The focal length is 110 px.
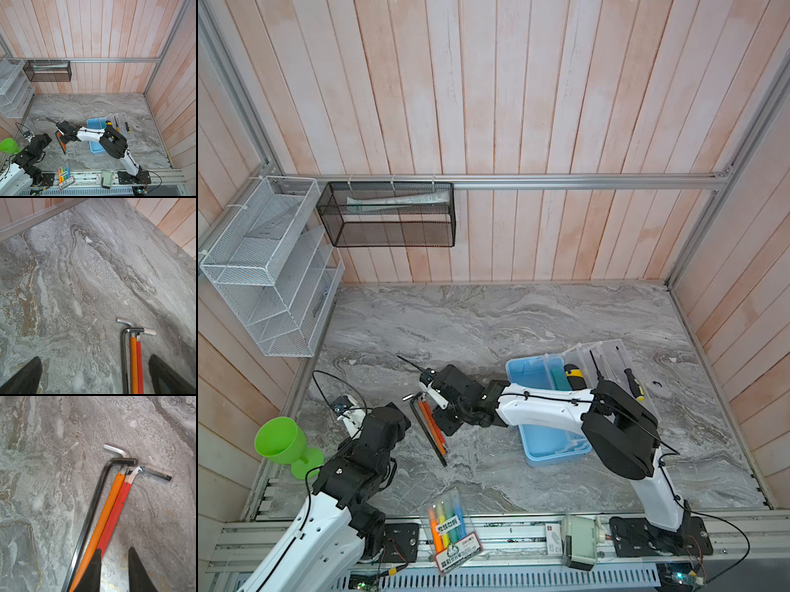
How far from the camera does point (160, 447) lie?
13.2 cm

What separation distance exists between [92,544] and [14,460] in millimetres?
179

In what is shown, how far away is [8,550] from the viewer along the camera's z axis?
0.173 m

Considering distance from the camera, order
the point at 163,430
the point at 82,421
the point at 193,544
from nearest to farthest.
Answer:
the point at 193,544
the point at 163,430
the point at 82,421

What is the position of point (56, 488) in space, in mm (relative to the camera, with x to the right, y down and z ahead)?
(-58, -8, 166)

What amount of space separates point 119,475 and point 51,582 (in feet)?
0.498

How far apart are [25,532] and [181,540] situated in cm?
20.3

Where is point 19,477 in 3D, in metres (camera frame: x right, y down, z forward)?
(-0.120, -0.024, 0.188)

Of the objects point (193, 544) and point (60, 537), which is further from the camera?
point (60, 537)

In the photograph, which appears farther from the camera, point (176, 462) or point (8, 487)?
point (8, 487)

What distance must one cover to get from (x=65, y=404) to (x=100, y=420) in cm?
7.1

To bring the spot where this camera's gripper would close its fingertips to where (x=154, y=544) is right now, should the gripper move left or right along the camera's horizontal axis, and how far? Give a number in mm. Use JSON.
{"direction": "right", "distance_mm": 53}

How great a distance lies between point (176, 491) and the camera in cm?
11.9

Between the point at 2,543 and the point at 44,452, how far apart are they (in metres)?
0.136

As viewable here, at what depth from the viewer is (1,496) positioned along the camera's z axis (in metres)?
0.192

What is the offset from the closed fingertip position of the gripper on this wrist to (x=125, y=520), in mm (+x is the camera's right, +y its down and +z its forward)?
(22, -18, 38)

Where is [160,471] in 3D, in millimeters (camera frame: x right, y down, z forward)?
(78, -27, 127)

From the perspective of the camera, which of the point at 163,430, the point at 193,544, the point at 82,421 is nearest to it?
the point at 193,544

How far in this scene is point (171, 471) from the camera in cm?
12.4

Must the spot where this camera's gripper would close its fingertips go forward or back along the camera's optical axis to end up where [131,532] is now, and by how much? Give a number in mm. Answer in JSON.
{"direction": "forward", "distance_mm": 34}

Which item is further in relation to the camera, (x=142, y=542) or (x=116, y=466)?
(x=116, y=466)

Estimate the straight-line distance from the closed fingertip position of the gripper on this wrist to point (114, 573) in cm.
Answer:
5.1

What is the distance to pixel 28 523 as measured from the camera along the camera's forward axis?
17.1 centimetres

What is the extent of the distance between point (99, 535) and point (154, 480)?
0.092m

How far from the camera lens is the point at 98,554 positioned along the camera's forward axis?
85mm

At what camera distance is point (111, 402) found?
0.161 m

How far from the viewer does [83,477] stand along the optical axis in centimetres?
15.7
